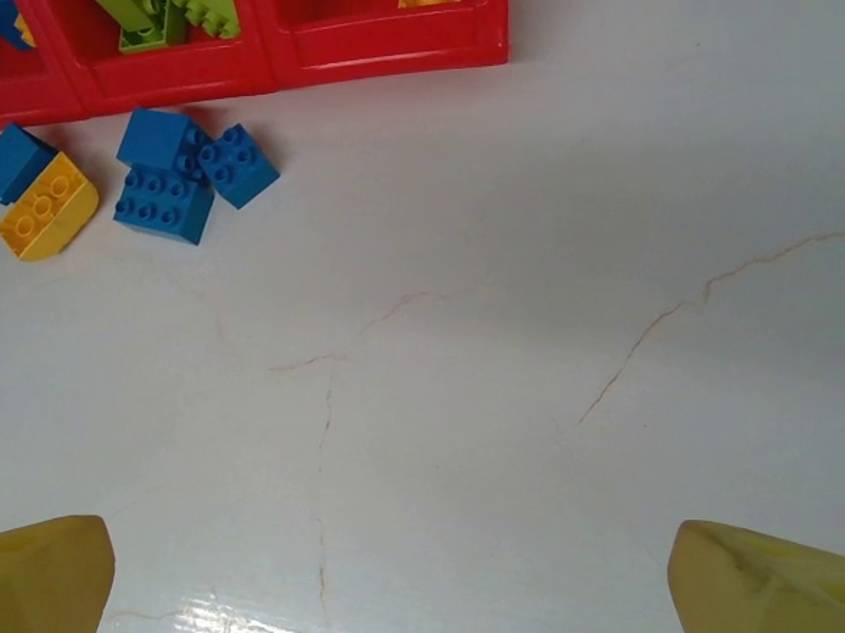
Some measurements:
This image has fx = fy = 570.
(1) Pushing the yellow brick at (56, 207) from its left side in the image, would it travel toward the edge or the middle of the photo?
Solution: The middle
(2) Suppose the picture is rotated 270 degrees counterclockwise. Is the chunky blue plastic brick at (240, 172) then in the bottom or top half?
Solution: Top
(3) If this shot were displayed mirrored, like a selfie preview, is the chunky blue plastic brick at (240, 172) on the left or right of the yellow brick at (56, 207)?
Solution: Left
